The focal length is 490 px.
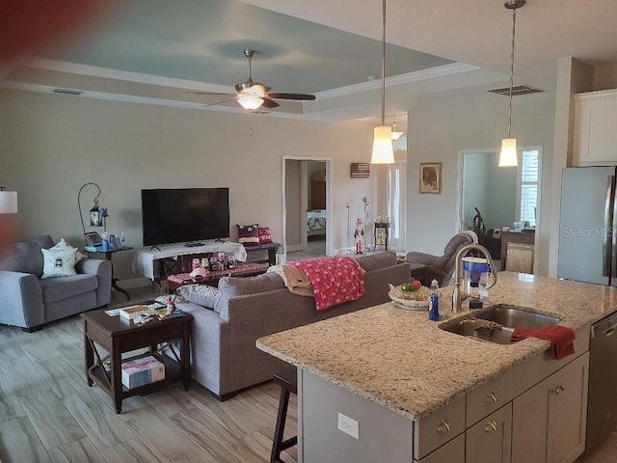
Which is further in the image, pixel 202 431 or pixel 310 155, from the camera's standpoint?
pixel 310 155

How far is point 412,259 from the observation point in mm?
6254

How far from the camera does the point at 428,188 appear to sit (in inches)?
324

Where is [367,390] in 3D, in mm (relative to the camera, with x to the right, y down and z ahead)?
(217, 580, 1773)

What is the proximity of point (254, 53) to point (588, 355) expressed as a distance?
14.7 feet

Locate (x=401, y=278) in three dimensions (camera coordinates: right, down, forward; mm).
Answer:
(904, 454, 4715)

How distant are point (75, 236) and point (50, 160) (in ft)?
3.45

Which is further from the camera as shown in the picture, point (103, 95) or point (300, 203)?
point (300, 203)

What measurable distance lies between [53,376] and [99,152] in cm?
364

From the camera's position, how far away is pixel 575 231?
4.28 metres

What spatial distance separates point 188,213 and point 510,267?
16.6ft

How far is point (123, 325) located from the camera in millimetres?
3459

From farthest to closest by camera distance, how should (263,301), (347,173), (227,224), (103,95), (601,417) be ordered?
1. (347,173)
2. (227,224)
3. (103,95)
4. (263,301)
5. (601,417)

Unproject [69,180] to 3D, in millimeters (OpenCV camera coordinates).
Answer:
(-3168, -672, 6441)

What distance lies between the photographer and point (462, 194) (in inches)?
308

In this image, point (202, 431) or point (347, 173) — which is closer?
point (202, 431)

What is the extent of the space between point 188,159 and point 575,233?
5.52 meters

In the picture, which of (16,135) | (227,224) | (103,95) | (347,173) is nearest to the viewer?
(16,135)

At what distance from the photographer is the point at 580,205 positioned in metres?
4.21

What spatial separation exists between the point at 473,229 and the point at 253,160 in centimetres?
462

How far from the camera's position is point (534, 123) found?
689cm

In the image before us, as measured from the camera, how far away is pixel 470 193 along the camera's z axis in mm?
9797

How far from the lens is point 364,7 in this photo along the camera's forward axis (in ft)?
9.95
